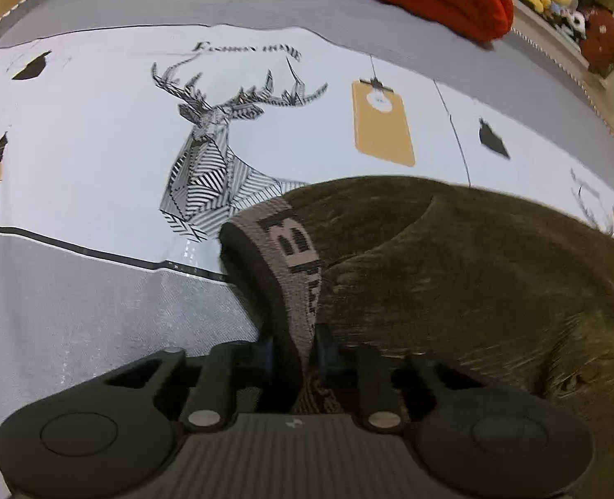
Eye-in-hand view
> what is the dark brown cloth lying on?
the white and grey printed fabric
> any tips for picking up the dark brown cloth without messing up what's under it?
pinch just the brown cloth by its folded edge and lift slowly so the printed fabric below doesn't come along.
> Judge whether the printed sheet @ <99, 144> lies more than 0.4 meters away from the camera.
Nope.
> I need to know: is the spot at pixel <319, 71> over 0.6 meters from the camera?
Nope.
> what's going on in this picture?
a black gripper is holding the edge of a dark olive-brown cloth item that lies on white and grey fabric printed with a deer.
